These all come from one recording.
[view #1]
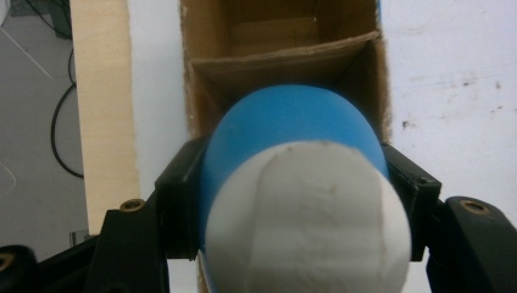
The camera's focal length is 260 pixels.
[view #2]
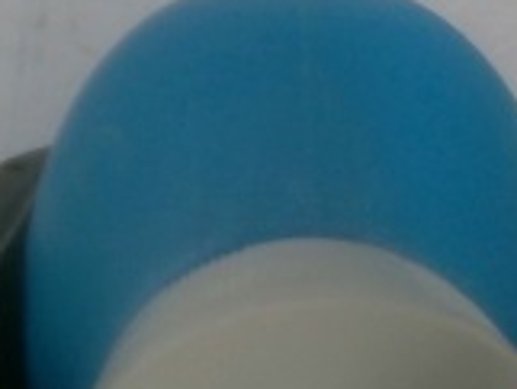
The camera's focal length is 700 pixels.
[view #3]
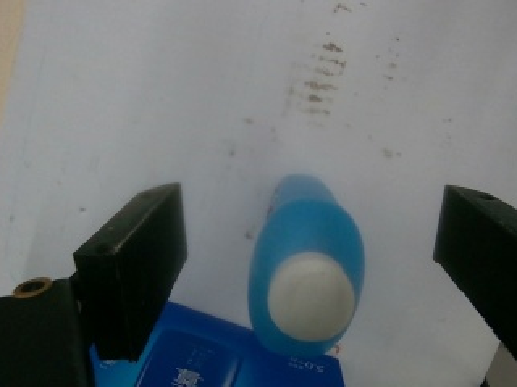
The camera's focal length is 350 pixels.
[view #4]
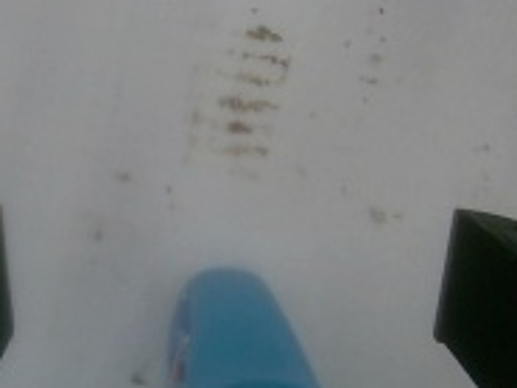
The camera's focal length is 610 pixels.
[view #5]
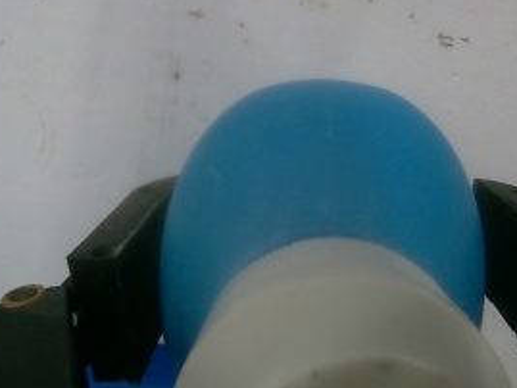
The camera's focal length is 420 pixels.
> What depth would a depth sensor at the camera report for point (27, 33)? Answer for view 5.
The z-distance from the camera to point (27, 33) is 21.6 centimeters.
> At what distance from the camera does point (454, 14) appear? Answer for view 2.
The estimated depth of point (454, 14) from the camera is 21.5 centimeters.
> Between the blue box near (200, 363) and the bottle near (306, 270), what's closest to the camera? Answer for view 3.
Of the blue box near (200, 363) and the bottle near (306, 270), the camera is closer to the bottle.
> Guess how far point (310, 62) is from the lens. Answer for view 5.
From the lens, point (310, 62) is about 20.7 centimeters away.
